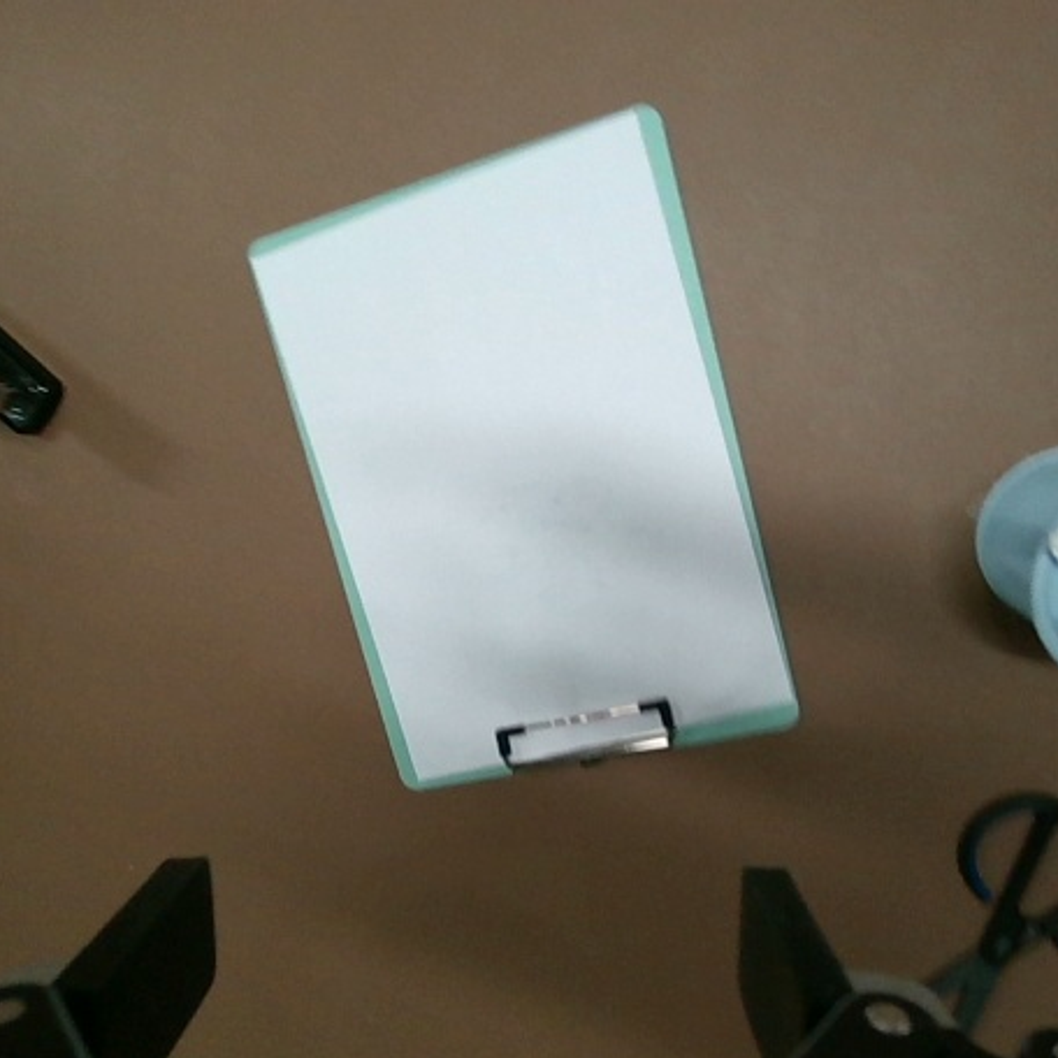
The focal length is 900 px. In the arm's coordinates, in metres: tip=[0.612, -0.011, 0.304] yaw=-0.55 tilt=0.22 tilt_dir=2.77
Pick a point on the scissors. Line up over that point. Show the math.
Scissors: at (1005, 924)
Going straight down, the gripper lands at: (647, 586)
Error right in the picture: about 0.181 m
Error up in the picture: about -0.168 m
Picture right, in the arm's axes = (cos(yaw), sin(yaw)) = (cos(-0.55), sin(-0.55)) = (0.853, -0.523)
Picture up, in the arm's axes = (-sin(yaw), cos(yaw)) = (0.523, 0.853)
Move = error right * picture right + error up * picture up = 0.181 * (0.853, -0.523) + (-0.168) * (0.523, 0.853) = (0.067, -0.238) m
Goal = tip + move = (0.612, -0.011) + (0.067, -0.238) = (0.679, -0.249) m
Distance to move = sqrt(0.067^2 + (-0.238)^2) = 0.247 m
Already lined up (within 0.02 m)? 0.247 >= 0.02, so no
